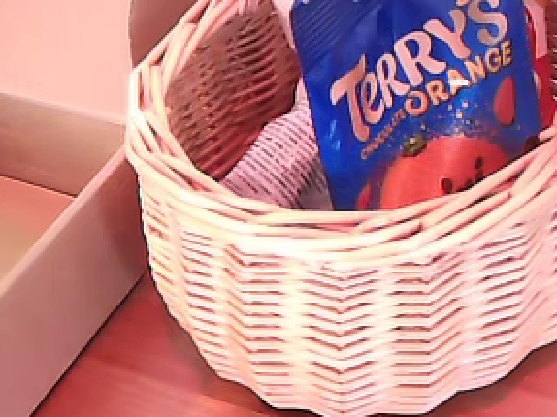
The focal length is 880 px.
Input: Depth comparison between the point at <107, 309> and the point at <519, 173>: which is farther?
Output: the point at <107, 309>
Input: From this vantage point, how far off is the point at <482, 225>?
Output: 26.8 cm
Input: Estimate the distance from the camera to the point at <131, 394>.
Output: 38.6 cm
Input: If I drew a straight line from the point at <519, 173> to the point at <107, 309>, how long would it be?
Output: 21.3 cm
Input: From the camera's point of view, which is nearer: the point at <187, 383> or the point at <493, 111>?
Output: the point at <493, 111>
Input: Guess how far the point at <311, 268> is from the lens.
Output: 28.6 cm
Input: I'd like to know the distance between the point at <493, 111> and the point at <131, 394>.
Output: 19.7 cm
